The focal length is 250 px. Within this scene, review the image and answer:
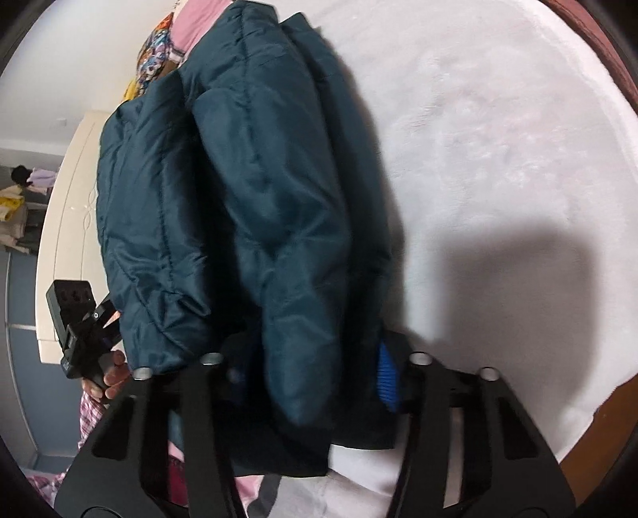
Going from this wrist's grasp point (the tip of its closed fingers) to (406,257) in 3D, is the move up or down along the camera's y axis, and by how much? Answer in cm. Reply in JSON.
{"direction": "up", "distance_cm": 3.6}

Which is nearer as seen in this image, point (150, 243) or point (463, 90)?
point (463, 90)

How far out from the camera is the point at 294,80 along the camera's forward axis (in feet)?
0.303

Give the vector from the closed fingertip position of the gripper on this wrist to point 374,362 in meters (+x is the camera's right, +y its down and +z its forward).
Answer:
(0.022, 0.007, -0.041)

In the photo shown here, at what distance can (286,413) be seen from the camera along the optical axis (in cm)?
7.3

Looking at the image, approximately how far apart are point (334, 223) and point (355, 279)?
0.026 metres

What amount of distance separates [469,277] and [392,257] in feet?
0.115

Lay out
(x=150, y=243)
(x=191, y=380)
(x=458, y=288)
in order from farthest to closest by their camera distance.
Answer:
(x=150, y=243) > (x=458, y=288) > (x=191, y=380)

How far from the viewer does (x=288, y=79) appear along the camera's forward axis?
3.60 inches

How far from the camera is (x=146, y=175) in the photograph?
10.6 centimetres

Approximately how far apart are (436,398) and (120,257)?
0.542 feet

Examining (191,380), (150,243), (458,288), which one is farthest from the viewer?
(150,243)

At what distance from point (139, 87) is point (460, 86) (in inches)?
55.72

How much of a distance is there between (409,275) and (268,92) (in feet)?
0.332

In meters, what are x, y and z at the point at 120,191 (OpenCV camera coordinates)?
(-0.126, -0.041, 0.116)

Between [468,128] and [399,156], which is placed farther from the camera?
[399,156]

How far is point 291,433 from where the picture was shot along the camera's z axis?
7.2 cm

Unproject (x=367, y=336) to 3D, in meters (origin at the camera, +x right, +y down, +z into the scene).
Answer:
(0.020, 0.033, 0.092)

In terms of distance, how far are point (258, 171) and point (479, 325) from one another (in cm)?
10.7

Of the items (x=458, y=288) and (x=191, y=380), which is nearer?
(x=191, y=380)

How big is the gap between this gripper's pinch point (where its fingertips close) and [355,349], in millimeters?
40

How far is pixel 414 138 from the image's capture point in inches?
3.79

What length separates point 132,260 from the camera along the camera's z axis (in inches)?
4.23

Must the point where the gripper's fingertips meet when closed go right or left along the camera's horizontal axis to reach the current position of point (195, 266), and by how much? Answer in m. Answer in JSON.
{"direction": "left", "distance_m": 0.056}

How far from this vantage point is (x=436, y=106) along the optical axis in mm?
88

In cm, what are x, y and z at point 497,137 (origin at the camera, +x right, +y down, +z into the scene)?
(7.5, -4.9, 7.1)

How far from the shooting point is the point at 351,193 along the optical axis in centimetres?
9.9
